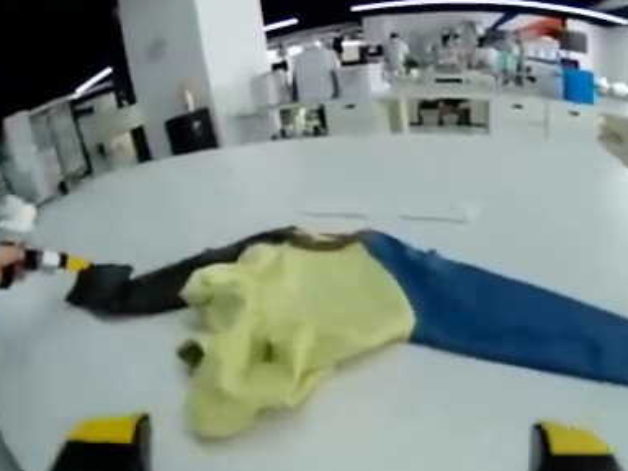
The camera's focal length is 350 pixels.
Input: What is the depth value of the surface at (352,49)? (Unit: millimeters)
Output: 5441 millimeters
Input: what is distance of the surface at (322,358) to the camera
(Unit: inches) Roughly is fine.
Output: 11 inches
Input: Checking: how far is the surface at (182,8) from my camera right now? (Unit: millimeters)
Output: 2395 millimeters
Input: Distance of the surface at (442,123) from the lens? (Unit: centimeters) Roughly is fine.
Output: 461 centimeters
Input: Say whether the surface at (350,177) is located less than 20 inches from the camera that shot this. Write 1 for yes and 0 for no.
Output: 0
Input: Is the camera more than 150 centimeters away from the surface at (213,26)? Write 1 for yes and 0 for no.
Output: 1
